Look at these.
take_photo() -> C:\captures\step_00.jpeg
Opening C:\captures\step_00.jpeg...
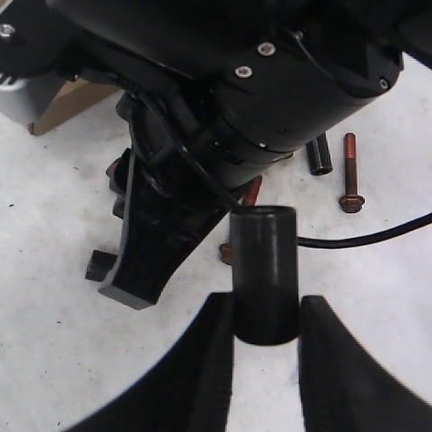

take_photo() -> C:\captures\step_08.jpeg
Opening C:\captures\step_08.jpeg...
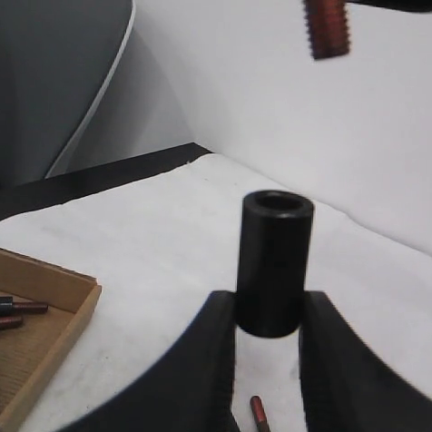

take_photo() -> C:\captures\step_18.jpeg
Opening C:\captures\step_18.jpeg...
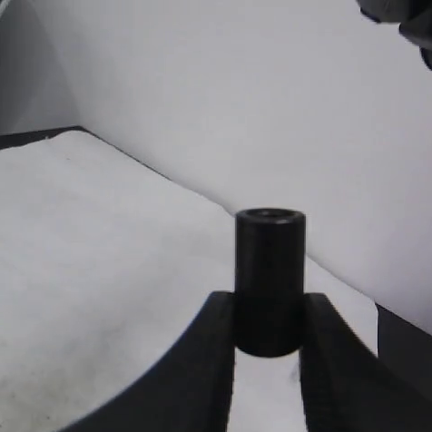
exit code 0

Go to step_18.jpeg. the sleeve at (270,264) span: 36 millimetres
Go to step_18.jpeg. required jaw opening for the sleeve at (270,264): 17 millimetres
